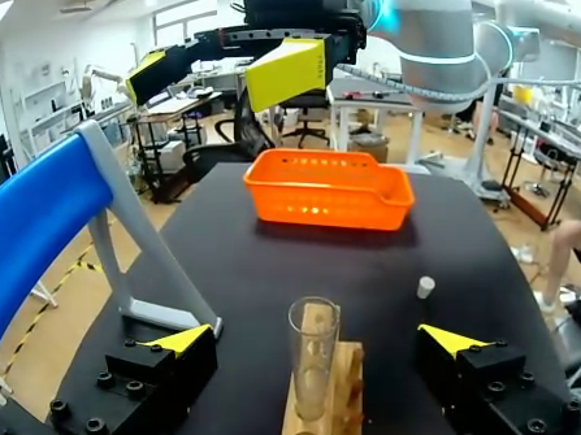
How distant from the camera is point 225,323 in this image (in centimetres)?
33.5

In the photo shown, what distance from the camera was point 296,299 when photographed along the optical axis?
36.4 cm

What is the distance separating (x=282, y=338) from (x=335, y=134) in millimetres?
2647

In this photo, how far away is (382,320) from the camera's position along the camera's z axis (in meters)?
0.33

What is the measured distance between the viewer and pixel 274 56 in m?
0.10

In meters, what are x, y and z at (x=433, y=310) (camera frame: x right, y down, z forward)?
(0.194, 0.128, 0.326)

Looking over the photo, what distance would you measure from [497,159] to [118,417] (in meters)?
3.88

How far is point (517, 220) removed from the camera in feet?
5.59

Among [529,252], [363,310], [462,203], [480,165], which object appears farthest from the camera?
[480,165]

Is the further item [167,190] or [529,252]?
[167,190]

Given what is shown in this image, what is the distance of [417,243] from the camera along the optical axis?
0.44m

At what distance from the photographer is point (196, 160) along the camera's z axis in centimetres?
137.5

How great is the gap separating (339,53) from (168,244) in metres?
0.45

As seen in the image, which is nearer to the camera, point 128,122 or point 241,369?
point 241,369

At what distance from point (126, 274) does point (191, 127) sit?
248.6 cm

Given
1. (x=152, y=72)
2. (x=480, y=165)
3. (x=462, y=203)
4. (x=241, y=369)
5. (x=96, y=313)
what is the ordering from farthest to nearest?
1. (x=480, y=165)
2. (x=96, y=313)
3. (x=462, y=203)
4. (x=241, y=369)
5. (x=152, y=72)

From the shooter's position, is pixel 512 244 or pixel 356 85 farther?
pixel 356 85

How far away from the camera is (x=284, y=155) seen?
570 mm

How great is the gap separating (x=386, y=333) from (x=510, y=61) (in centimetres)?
47.7

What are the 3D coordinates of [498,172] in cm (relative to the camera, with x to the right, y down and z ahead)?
(230.9, -54.4, 242.7)

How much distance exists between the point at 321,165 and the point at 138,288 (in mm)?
422

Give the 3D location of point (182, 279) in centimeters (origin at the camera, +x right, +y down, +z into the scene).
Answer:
(-11.7, 6.6, 27.6)

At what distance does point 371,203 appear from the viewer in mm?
437
